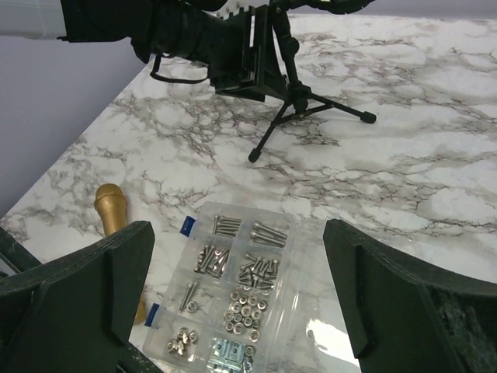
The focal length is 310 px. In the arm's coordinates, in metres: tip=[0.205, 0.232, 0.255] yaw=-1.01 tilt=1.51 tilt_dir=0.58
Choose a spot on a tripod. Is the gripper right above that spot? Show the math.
Tripod: pixel (299, 93)
Spot straight below the gripper: (308, 329)
Gap right in the image ≈ 0.033 m (as if seen from straight overhead; perspective puts the point's pixel left of the landing spot)
Gap up in the image ≈ 0.305 m
Image right, in the arm's axes = (cos(yaw), sin(yaw)) = (cos(-1.01), sin(-1.01)) = (0.532, -0.847)
Image up, in the arm's axes = (-sin(yaw), cos(yaw)) = (0.847, 0.532)
Move = gap right × image right + gap up × image up = 0.033 × (0.532, -0.847) + 0.305 × (0.847, 0.532) = (0.276, 0.134) m
Target = tip + move = (0.205, 0.232) + (0.276, 0.134) = (0.481, 0.366) m
Distance to move = √(0.276² + 0.134²) = 0.307 m
Lined up (within 0.02 m)? 0.307 ≥ 0.02, so no
